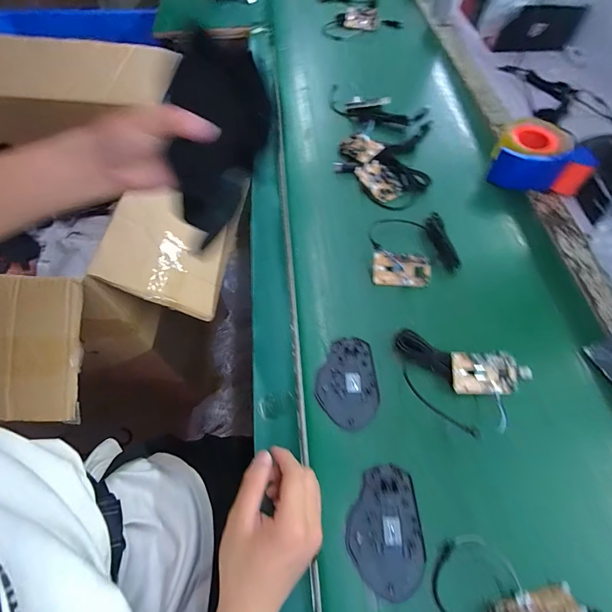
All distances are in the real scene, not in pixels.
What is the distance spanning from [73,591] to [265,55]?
100.2 centimetres

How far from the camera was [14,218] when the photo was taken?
0.35 m

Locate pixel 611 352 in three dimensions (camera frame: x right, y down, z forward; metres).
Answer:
(0.403, 0.062, 0.460)

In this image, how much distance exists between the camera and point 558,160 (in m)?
0.56

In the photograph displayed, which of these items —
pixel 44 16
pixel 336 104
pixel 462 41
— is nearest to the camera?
pixel 336 104

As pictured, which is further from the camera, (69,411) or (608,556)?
(69,411)

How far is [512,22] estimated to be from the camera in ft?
2.57

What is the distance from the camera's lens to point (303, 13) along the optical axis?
0.99 m

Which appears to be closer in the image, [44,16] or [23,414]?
[23,414]

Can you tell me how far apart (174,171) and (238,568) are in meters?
0.35

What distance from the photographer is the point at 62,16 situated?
1.14 meters

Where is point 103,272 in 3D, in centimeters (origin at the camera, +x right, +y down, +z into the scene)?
(-25.4, -4.2, 43.6)

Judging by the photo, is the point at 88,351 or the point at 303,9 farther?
the point at 303,9

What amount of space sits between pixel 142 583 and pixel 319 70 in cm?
96.6

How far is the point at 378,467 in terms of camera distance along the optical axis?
37.5cm

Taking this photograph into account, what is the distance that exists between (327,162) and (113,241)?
38.8 cm

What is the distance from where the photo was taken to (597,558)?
337 millimetres

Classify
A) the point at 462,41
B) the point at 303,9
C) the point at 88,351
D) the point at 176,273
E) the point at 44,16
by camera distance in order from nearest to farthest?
the point at 176,273 < the point at 88,351 < the point at 462,41 < the point at 303,9 < the point at 44,16

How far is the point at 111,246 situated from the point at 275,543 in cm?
38.7

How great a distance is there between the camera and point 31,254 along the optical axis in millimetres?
706

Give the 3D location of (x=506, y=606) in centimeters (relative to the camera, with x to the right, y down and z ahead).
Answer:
(18.3, 27.4, 31.7)

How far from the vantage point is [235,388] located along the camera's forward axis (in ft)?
3.72

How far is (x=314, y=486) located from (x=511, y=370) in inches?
10.86
